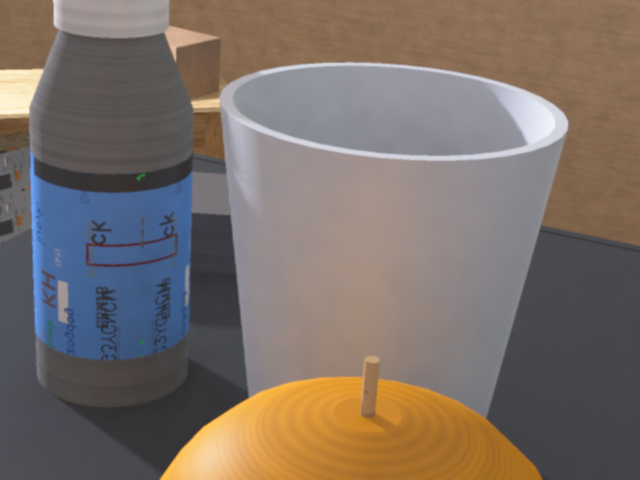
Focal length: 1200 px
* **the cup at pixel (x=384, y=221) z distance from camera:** 0.25m
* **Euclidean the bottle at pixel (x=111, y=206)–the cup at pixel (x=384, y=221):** 0.09m
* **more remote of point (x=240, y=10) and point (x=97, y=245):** point (x=240, y=10)
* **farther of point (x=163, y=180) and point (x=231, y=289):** point (x=231, y=289)
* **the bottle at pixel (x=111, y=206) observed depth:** 0.31m
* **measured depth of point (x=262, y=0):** 4.30m
